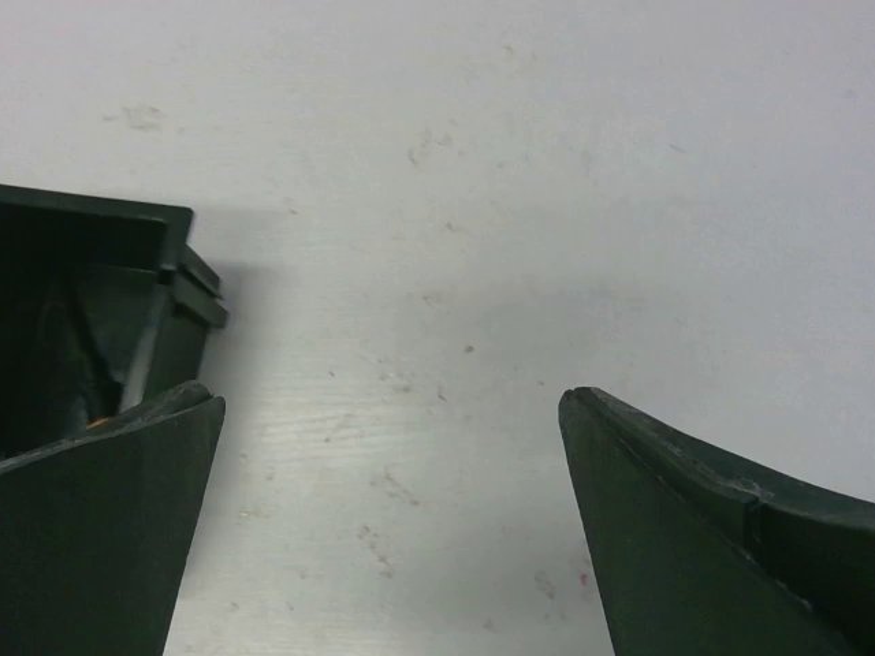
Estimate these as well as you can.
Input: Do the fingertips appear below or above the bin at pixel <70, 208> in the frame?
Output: below
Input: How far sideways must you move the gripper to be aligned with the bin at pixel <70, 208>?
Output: left: 148 mm
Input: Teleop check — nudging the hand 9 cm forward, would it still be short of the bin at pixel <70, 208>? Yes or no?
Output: yes
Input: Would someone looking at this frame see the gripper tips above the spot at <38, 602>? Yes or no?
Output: yes
